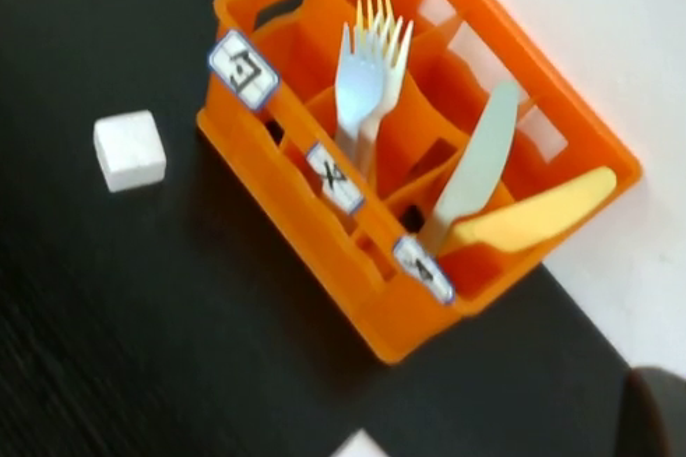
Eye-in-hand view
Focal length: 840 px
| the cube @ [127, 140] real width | 0.04 metres. |
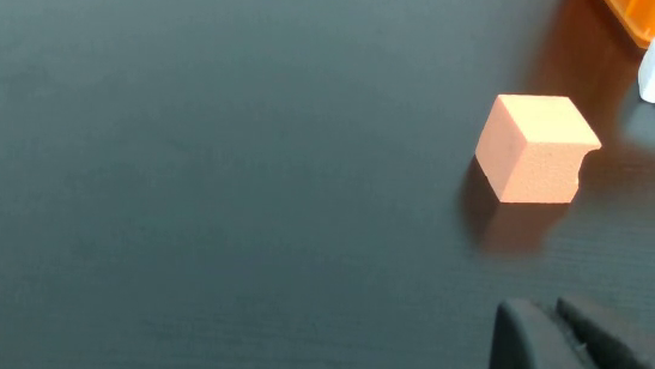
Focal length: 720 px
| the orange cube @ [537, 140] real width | 0.05 metres. |
